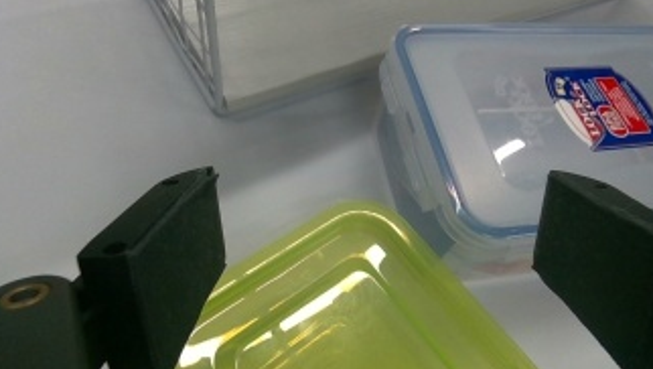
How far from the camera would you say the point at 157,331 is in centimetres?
7.6

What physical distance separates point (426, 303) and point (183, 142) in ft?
0.511

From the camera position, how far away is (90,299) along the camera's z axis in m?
0.073

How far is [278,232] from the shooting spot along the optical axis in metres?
0.223

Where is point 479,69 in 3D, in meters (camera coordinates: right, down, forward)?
(0.074, -0.055, 0.212)

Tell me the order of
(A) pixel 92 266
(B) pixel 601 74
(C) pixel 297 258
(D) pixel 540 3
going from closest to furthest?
(A) pixel 92 266, (C) pixel 297 258, (B) pixel 601 74, (D) pixel 540 3

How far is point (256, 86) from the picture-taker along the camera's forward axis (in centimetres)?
25.7

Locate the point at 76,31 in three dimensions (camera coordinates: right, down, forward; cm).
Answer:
(-15.1, -9.2, 27.9)

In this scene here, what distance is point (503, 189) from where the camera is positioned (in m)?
0.178

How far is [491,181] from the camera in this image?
17.9 centimetres

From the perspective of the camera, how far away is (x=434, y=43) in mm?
219

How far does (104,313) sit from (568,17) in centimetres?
40.8

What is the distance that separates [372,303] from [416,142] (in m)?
0.071

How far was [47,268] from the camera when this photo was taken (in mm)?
200

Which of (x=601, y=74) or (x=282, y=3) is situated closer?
(x=601, y=74)

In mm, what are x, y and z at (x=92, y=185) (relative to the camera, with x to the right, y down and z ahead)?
(-115, 1, 224)

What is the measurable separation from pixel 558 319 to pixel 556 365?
0.080ft

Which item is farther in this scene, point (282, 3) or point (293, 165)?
point (282, 3)

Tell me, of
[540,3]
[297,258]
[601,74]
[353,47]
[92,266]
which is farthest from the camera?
[540,3]

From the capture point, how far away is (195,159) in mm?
241

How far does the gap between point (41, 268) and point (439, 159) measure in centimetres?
18.0
